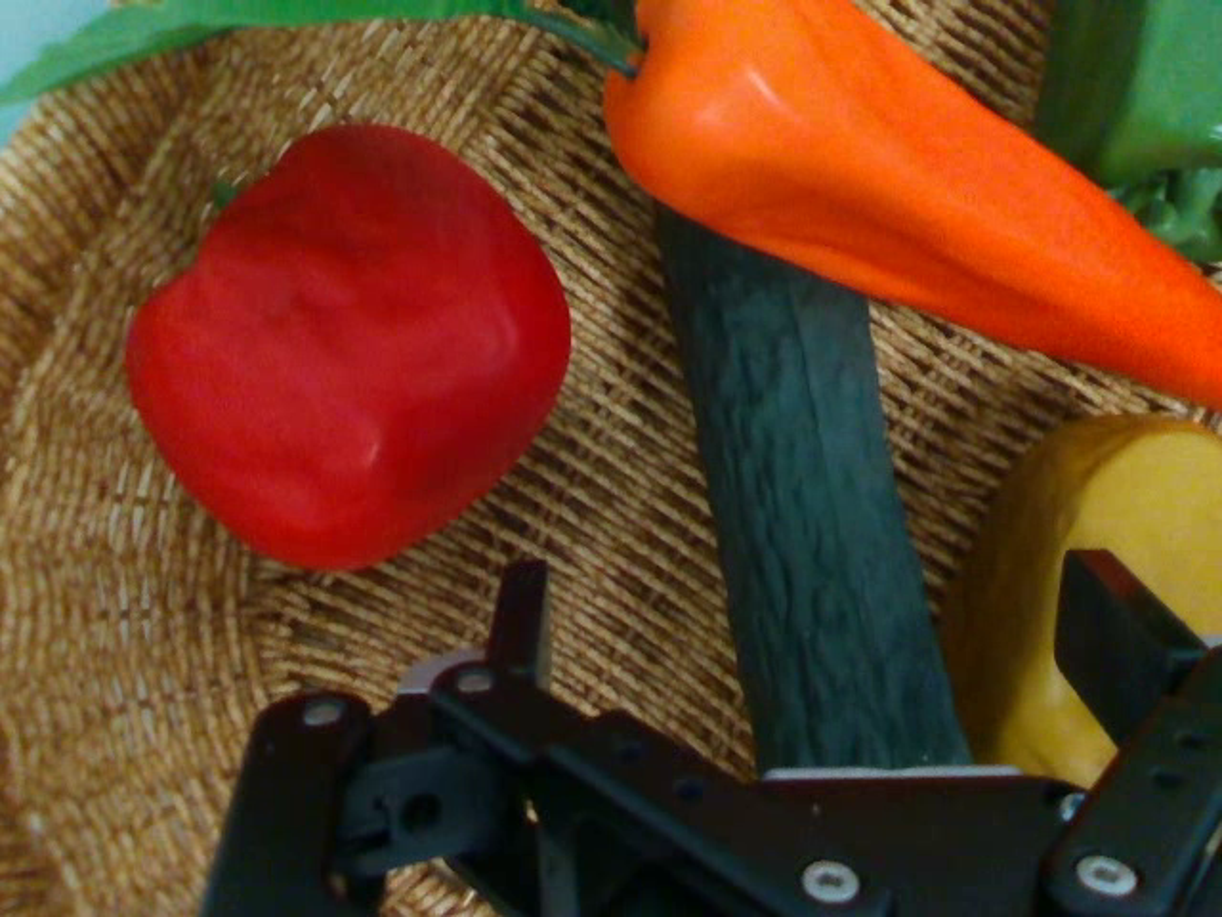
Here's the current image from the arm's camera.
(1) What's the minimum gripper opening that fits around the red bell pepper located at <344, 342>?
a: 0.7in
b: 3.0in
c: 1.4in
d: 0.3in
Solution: b
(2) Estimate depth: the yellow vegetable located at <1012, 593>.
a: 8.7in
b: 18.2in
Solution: a
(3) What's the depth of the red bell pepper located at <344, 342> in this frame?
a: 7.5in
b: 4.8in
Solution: a
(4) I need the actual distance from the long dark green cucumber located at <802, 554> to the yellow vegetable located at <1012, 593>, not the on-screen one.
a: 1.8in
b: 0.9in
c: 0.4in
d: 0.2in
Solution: a
